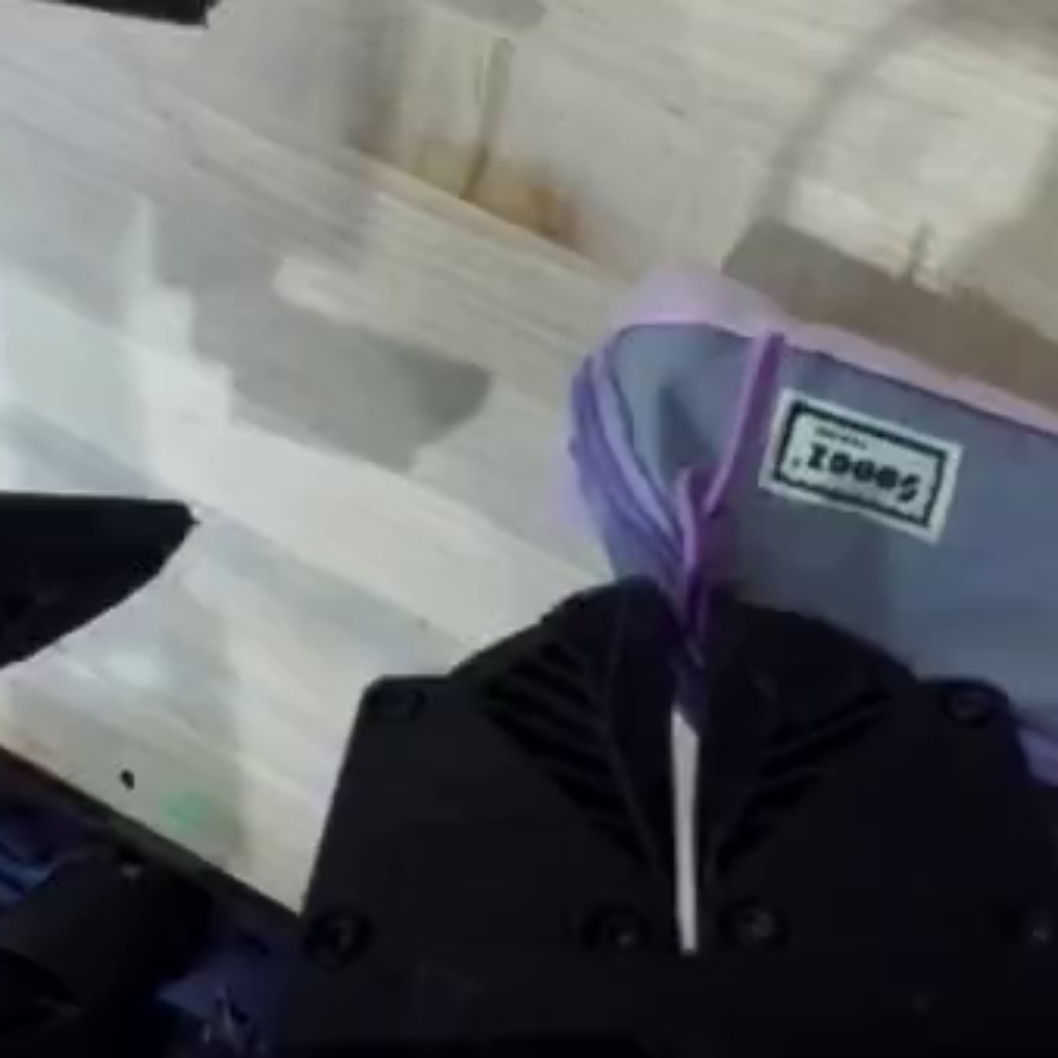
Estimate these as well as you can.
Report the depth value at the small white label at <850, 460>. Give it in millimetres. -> 217 millimetres
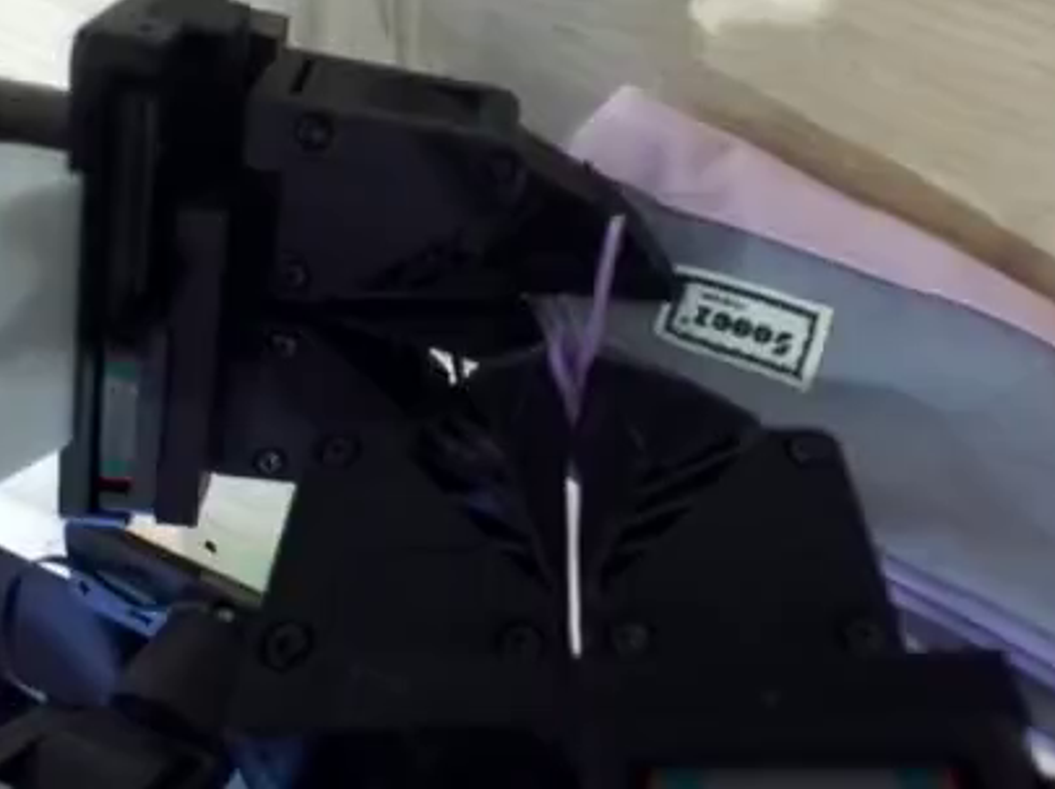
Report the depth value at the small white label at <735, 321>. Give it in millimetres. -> 227 millimetres
